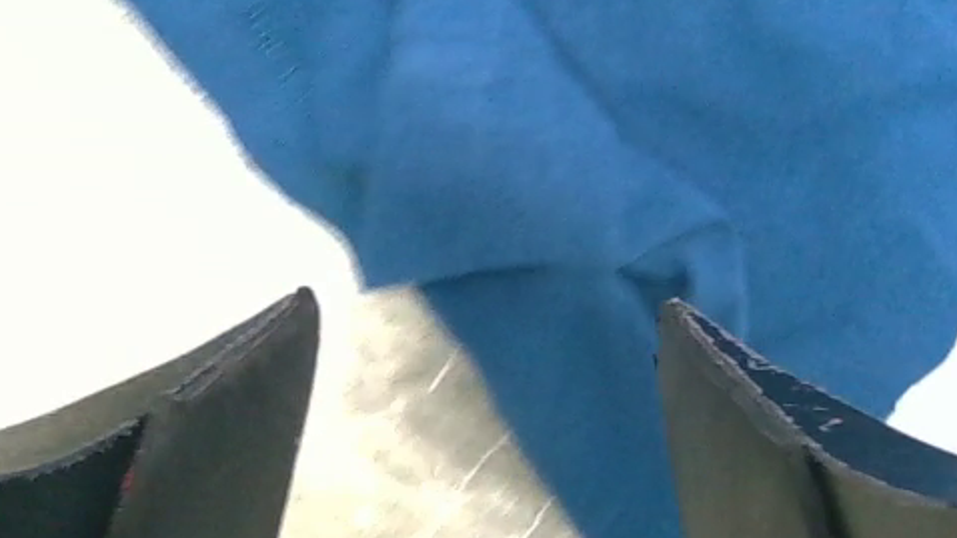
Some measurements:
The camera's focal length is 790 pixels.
Operator: Am I to the right of the cloth at <609, 27>, meaning I should slide left?
Robot: Nope
Operator: How far from the camera would you say the cloth at <609, 27> is (centimeters)?
Robot: 20.8 cm
